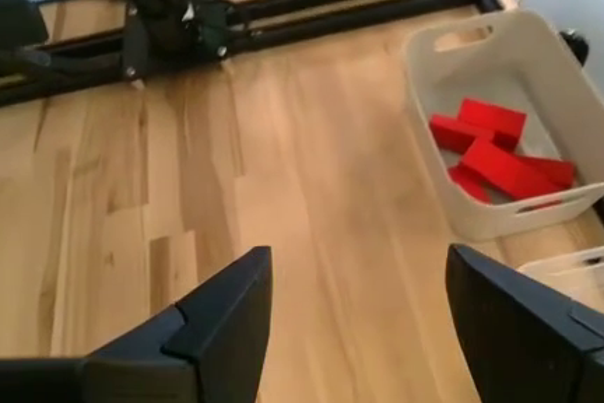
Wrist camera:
Tell me the horizontal and vertical moves to align the end effector with the white bin seen at (513, 70). (Unit: inches) No need to be exact.
7 to the right / 0 up
Would you need to slide right to line up with the long red rectangular block seen at (557, 170)? Reply YES or NO.
YES
How far is the white bin seen at (513, 70) in front of your fingers, counting only the gripper's forward direction? (Unit: inches) No need to be exact. Just the number.
15
Find the depth of the long red rectangular block seen at (557, 170). (Unit: inches) No need to be exact. Just the number.
16
